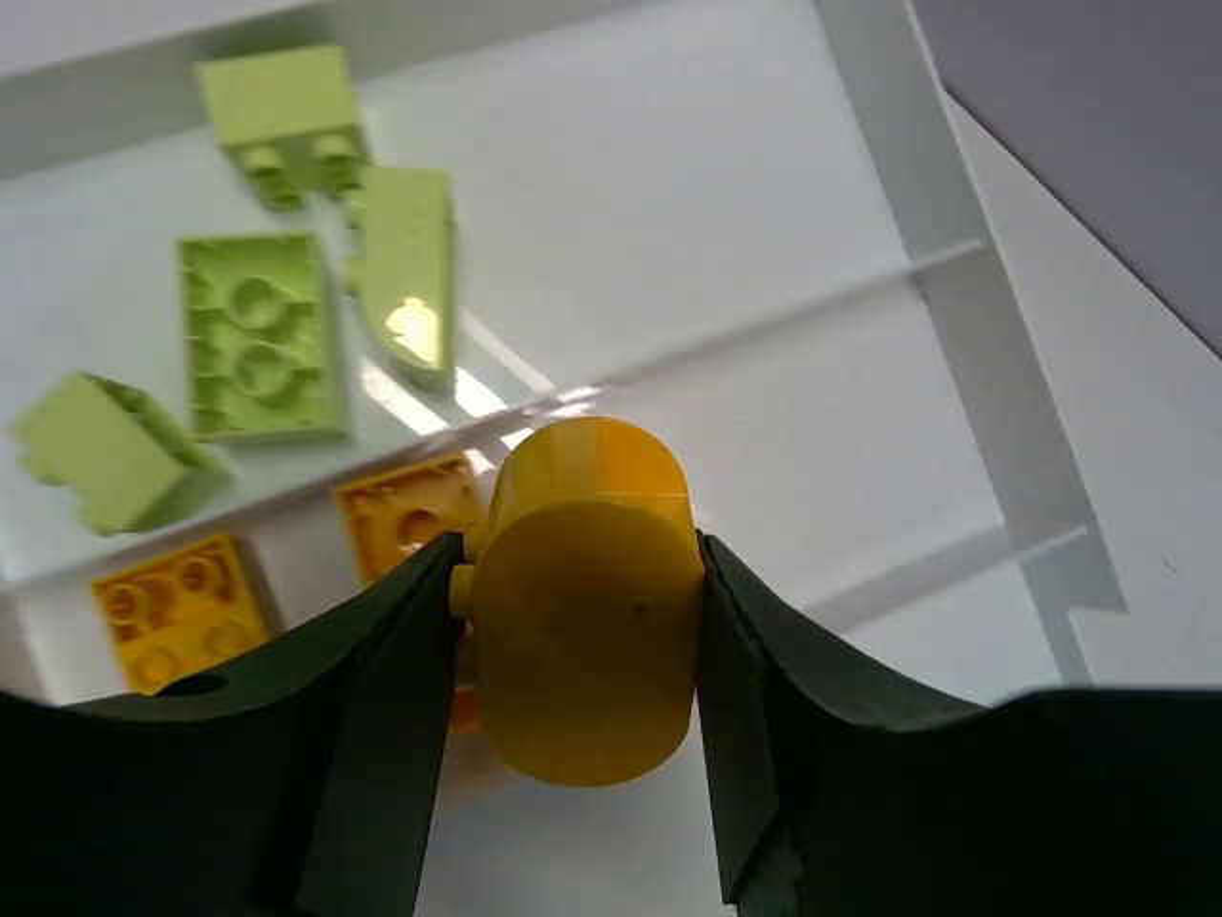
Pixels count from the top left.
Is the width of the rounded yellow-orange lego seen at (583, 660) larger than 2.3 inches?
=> no
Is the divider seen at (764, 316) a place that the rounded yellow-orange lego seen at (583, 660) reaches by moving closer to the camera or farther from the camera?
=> farther
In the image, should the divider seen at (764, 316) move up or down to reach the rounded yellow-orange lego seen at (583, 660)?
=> down
